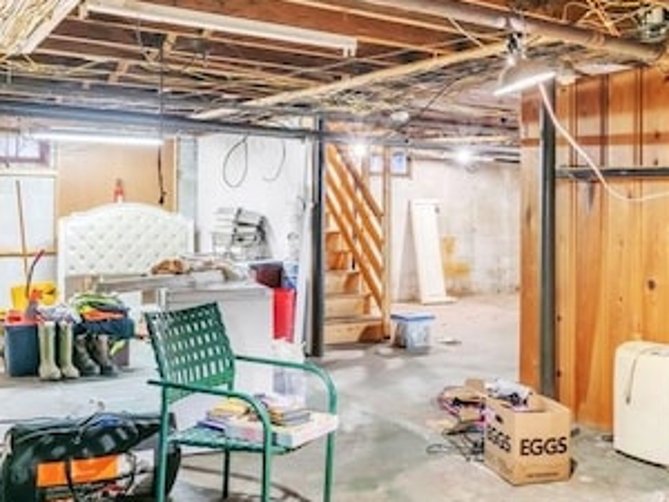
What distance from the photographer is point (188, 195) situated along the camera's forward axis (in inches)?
343

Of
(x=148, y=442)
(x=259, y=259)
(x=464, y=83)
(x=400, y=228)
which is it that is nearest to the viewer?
(x=148, y=442)

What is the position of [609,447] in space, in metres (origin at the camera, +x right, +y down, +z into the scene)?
(1.62, 1.14, 3.95)

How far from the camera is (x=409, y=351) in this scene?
6.65m

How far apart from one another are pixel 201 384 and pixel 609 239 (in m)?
2.62

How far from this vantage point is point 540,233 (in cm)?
429

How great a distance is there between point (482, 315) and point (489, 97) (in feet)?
13.0

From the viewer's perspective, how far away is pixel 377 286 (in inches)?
284

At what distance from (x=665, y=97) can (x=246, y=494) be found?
10.4 feet

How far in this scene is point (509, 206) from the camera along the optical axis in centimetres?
1084

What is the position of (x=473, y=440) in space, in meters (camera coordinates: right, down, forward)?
(0.84, 1.12, 4.07)

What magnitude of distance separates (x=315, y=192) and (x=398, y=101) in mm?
1383

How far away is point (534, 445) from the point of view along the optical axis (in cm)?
345

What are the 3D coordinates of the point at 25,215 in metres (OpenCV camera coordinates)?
(-3.30, -0.39, 7.55)

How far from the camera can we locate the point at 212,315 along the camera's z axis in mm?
3368

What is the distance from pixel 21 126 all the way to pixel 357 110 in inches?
128

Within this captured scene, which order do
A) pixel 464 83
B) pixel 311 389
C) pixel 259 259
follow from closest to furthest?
pixel 464 83
pixel 311 389
pixel 259 259

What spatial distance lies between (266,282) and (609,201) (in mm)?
3297

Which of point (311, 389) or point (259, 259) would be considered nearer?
point (311, 389)

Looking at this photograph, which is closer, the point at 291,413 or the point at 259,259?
the point at 291,413

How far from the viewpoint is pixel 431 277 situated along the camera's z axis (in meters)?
9.92

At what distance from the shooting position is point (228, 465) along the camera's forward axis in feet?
11.3

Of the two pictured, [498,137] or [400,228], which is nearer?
[498,137]
